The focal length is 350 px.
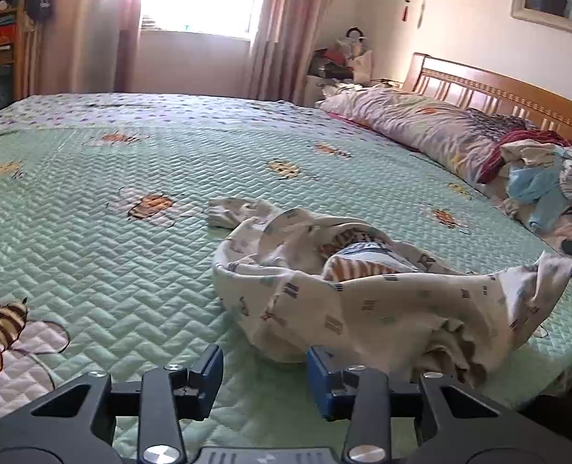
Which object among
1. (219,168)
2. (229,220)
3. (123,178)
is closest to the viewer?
(229,220)

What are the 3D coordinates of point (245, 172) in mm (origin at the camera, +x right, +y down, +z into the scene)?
(-77, -116, 673)

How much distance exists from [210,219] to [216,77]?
2.260 metres

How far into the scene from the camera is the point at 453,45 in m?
1.740

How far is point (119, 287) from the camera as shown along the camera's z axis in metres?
0.305

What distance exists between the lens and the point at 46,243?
346mm

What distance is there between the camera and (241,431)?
20.5cm

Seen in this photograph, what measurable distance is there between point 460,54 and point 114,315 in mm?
2177

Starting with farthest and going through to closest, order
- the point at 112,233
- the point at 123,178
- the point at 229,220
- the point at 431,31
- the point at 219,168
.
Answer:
the point at 431,31
the point at 219,168
the point at 123,178
the point at 229,220
the point at 112,233

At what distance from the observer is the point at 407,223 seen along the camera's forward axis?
24.06 inches

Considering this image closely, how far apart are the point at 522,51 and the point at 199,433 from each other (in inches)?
80.61

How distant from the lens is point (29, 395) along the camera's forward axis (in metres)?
0.176

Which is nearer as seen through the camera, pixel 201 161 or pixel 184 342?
pixel 184 342

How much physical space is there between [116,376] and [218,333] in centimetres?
9.4

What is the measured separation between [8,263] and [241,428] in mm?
306

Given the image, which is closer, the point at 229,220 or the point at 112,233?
the point at 112,233

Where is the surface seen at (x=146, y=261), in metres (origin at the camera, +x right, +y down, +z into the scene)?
(-0.148, 0.029, 0.355)

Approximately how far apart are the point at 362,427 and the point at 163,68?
259.3 centimetres

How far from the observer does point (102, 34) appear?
6.030 feet

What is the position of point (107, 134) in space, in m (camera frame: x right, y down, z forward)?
(-0.443, -0.257, 0.784)

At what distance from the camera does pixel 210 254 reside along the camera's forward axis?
38.7 cm

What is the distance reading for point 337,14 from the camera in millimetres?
2388

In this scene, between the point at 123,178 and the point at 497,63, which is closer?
the point at 123,178
